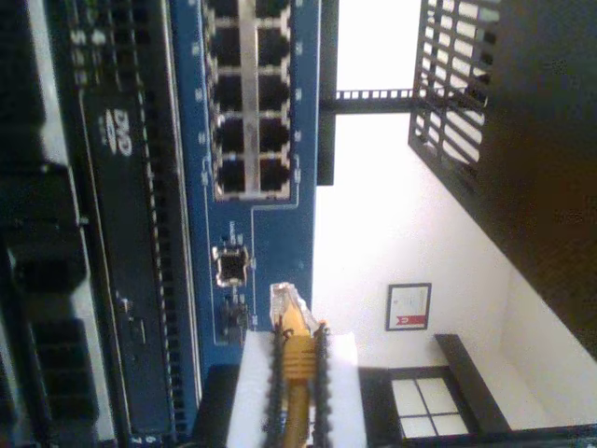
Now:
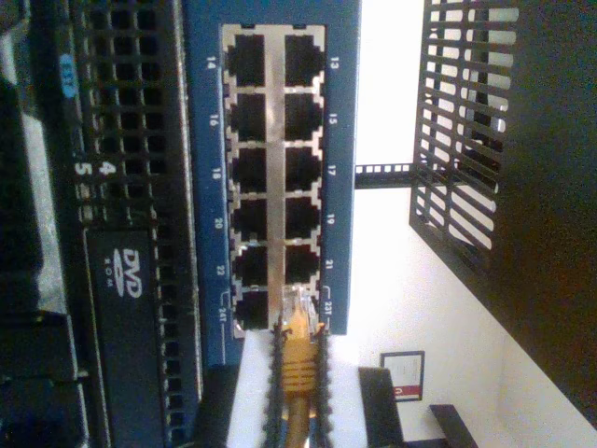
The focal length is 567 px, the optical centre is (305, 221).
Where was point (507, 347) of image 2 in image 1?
[514, 281]
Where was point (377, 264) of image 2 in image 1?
[388, 197]
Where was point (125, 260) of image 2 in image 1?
[116, 120]
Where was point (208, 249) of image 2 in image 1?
[189, 118]
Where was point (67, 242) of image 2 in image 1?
[66, 102]
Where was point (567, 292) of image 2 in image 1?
[540, 196]
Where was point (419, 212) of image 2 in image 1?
[418, 132]
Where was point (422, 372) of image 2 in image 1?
[428, 303]
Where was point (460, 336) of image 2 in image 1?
[467, 269]
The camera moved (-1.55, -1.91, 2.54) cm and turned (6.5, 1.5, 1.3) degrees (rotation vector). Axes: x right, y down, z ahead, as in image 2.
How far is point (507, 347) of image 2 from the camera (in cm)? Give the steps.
Same point in image 1: (514, 281)
Lens distortion: small
Corrected for the turn = (514, 281) rotated by (-6.5, -1.5, -1.3) degrees = (503, 342)
Parallax in y = 342 - 347 = -5 px, too small to triangulate
Estimated depth ≈ 293.8 cm
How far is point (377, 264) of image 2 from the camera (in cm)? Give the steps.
Same point in image 1: (388, 197)
Lens distortion: small
Corrected for the turn = (388, 197) rotated by (-6.5, -1.5, -1.3) degrees = (373, 260)
Parallax in x = 373 - 377 = -4 px, too small to triangulate
Estimated depth ≈ 284.1 cm
